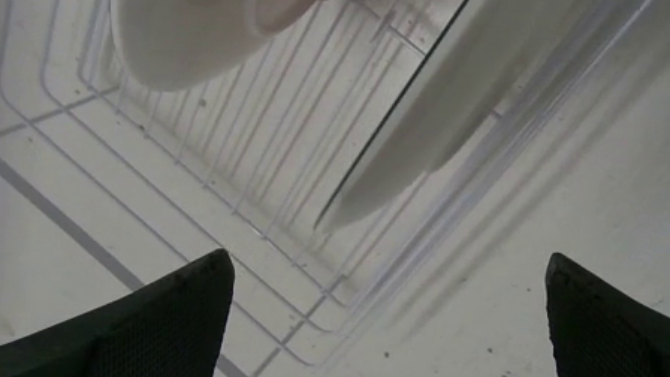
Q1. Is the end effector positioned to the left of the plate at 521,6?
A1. Yep

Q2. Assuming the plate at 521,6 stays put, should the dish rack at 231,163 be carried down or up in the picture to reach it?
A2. Up

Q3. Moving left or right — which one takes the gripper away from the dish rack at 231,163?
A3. Right

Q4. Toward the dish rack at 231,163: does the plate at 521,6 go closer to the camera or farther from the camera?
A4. Farther

